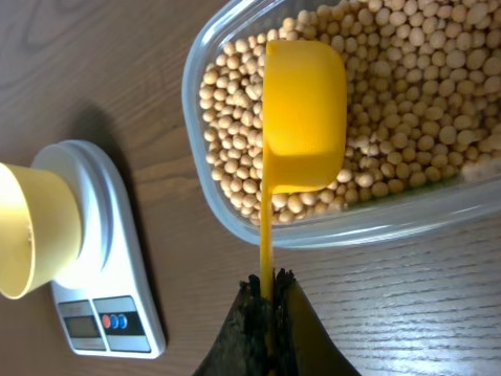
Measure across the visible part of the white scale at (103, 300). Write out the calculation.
True size ≈ 21.3 cm
Edges: (63, 143), (119, 356)
Size in pixels = √((119 - 63)² + (356 - 143)²) = 220 px
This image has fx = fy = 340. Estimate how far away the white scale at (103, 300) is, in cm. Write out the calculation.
Depth = focal length × true size / size in pixels = 340 × 21.3 / 220 = 32.9 cm
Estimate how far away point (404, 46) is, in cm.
15.0
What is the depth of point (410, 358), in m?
0.195
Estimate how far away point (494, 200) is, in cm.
11.0
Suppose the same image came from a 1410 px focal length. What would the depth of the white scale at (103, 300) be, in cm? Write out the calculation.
Depth = focal length × true size / size in pixels = 1410 × 21.3 / 220 = 136.5 cm
